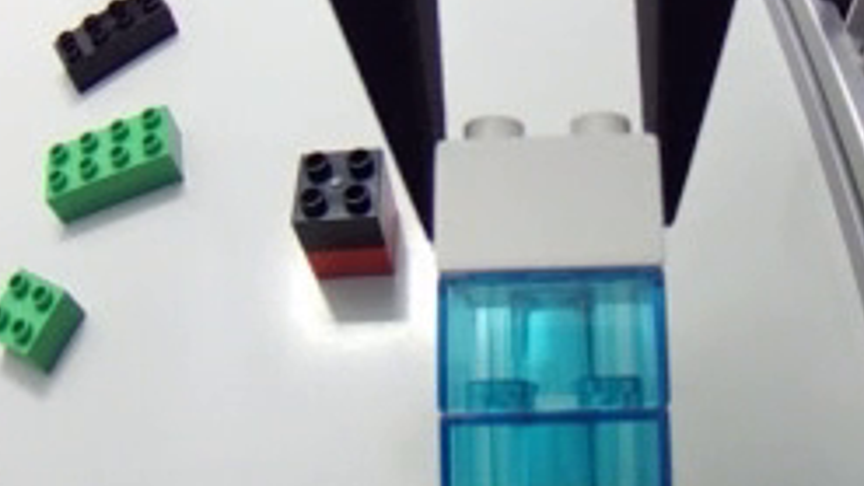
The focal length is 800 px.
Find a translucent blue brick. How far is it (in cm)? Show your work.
Position in the image: (554, 337)
Opposite edges: (443, 345), (663, 337)
Apparent size = √((663 − 443)² + (345 − 337)²) = 220 px
True size ≈ 3.0 cm
Depth = focal length × true size / apparent size = 800 × 3.0 / 220 = 10.9 cm
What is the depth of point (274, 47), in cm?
36.0
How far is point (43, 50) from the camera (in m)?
0.368
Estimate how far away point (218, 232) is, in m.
0.307
